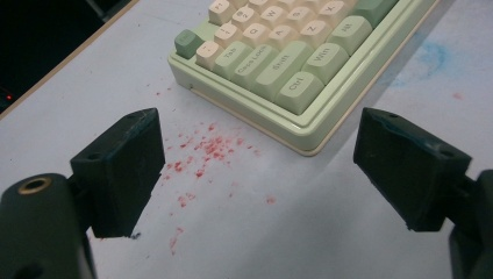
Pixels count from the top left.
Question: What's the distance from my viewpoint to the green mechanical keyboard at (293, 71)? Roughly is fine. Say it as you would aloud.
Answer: One hundred forty-three millimetres.

